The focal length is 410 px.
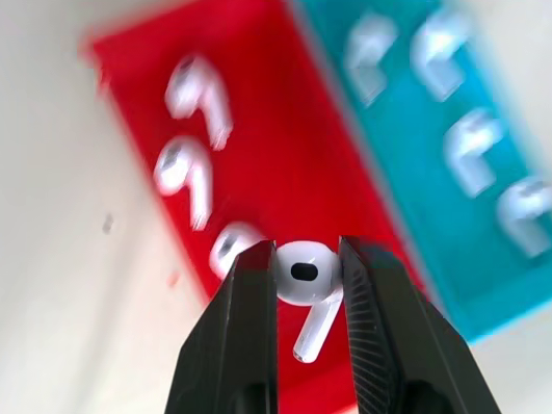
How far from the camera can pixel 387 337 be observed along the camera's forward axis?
65 millimetres

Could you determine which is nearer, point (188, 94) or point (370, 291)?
point (370, 291)

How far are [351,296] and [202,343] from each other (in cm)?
3.5

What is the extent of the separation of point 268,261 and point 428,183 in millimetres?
140

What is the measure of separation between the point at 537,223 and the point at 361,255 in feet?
0.517

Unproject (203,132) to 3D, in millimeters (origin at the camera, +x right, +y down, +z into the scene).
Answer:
(-32, -32, 180)

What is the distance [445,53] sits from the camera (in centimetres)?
19.8

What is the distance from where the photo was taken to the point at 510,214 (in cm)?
19.2

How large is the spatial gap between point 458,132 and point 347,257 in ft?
0.447

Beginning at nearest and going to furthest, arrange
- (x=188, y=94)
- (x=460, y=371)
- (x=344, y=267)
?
1. (x=460, y=371)
2. (x=344, y=267)
3. (x=188, y=94)

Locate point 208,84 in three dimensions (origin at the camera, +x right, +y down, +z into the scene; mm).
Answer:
(-29, -52, 176)

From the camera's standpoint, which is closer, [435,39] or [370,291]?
[370,291]

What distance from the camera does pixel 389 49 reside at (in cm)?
19.9

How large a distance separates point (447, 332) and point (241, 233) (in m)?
0.116

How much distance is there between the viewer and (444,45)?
0.194 metres

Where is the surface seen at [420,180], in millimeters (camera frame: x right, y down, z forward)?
(70, -13, 196)

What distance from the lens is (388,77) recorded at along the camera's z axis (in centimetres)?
19.9

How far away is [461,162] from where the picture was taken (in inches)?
7.72

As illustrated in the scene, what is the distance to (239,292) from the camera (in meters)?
0.071

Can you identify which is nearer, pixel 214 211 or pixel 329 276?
pixel 329 276

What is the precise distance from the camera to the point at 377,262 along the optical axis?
0.075 metres

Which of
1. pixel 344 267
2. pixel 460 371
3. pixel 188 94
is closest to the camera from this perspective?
pixel 460 371

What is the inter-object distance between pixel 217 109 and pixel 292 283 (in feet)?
0.357
